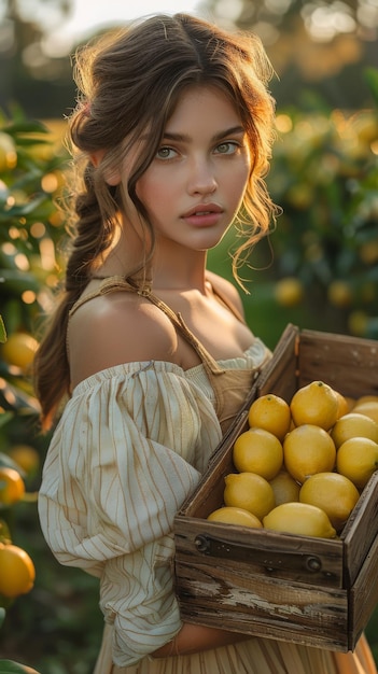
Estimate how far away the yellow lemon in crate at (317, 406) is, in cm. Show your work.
Edge pixels: (318, 381), (318, 427)
Actual size ≈ 4.9 cm
Size in the image = 427 - 381 = 46 px
Focal length ≈ 2350 px
Depth = focal length · actual size / size in the image = 2350 · 4.9 / 46 = 250.3 cm
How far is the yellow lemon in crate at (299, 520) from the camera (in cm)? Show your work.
Edge pixels: (262, 521), (335, 532)
Actual size ≈ 7.4 cm
Size in the image = √((335 - 262)² + (532 - 521)²) = 74 px
Depth = focal length · actual size / size in the image = 2350 · 7.4 / 74 = 235.0 cm
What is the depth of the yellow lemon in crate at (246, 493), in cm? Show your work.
Edge pixels: (223, 496), (274, 496)
Actual size ≈ 5.2 cm
Size in the image = 274 - 223 = 51 px
Depth = focal length · actual size / size in the image = 2350 · 5.2 / 51 = 239.6 cm
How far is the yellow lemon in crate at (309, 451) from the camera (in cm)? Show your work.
Edge pixels: (302, 425), (302, 483)
Actual size ≈ 6.0 cm
Size in the image = 483 - 425 = 58 px
Depth = focal length · actual size / size in the image = 2350 · 6.0 / 58 = 243.1 cm
